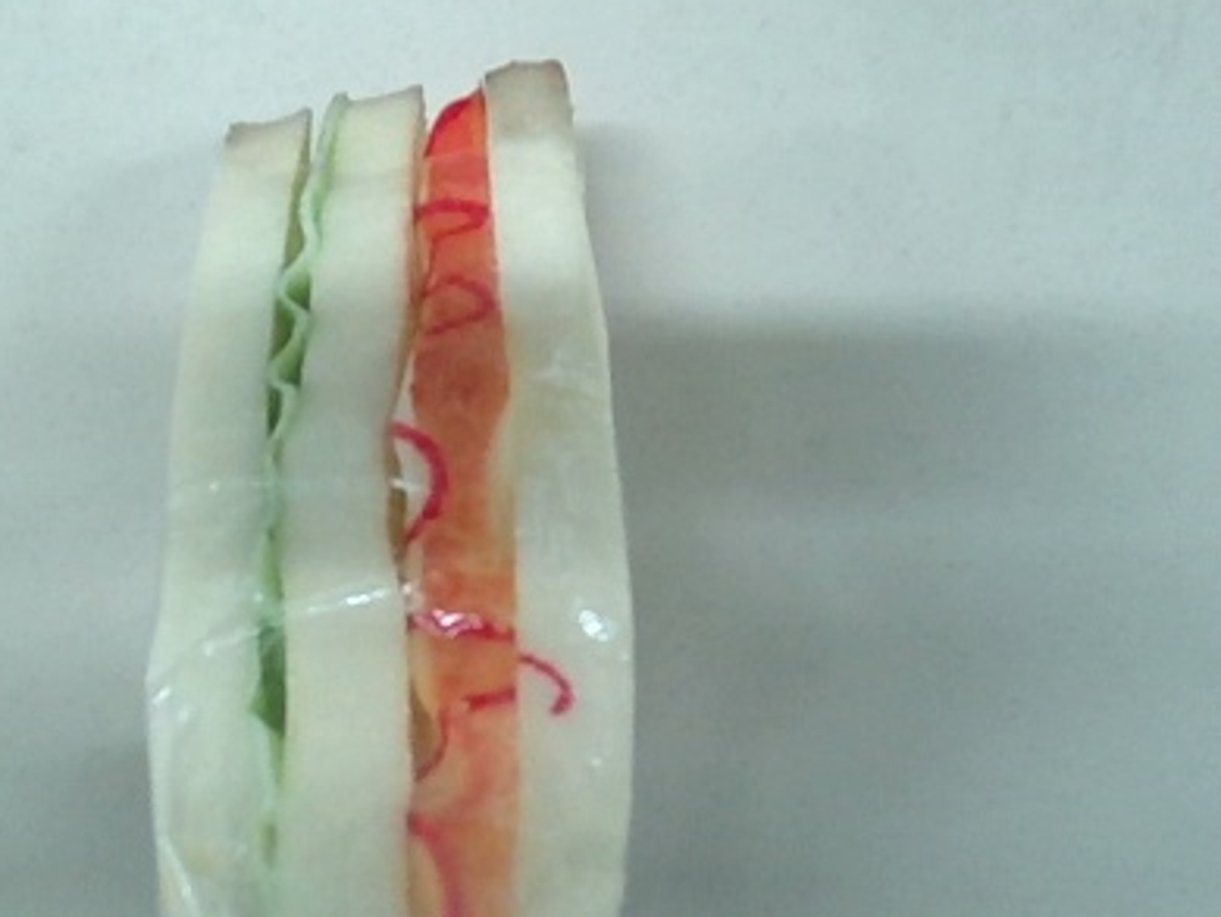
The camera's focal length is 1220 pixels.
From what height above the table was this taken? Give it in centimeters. About 20.5 centimetres.
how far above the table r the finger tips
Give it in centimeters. About 6.5 centimetres.
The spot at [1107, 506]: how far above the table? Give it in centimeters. About 0.0 centimetres.
